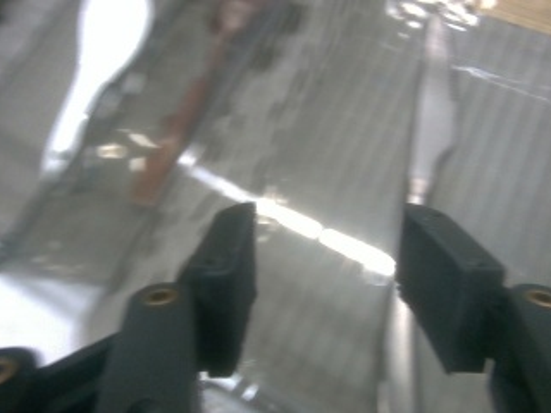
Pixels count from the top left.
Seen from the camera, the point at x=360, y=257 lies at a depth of 7.4 inches.
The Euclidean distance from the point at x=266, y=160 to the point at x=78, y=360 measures 6.2 inches.
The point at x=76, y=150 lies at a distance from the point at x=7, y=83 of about 3.1 inches.
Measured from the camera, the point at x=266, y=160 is 8.2 inches away.
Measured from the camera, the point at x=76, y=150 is 8.9 inches away.
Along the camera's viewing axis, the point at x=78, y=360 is 2.5 inches out.
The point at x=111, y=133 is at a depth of 9.0 inches.
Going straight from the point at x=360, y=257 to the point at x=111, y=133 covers 6.4 inches.
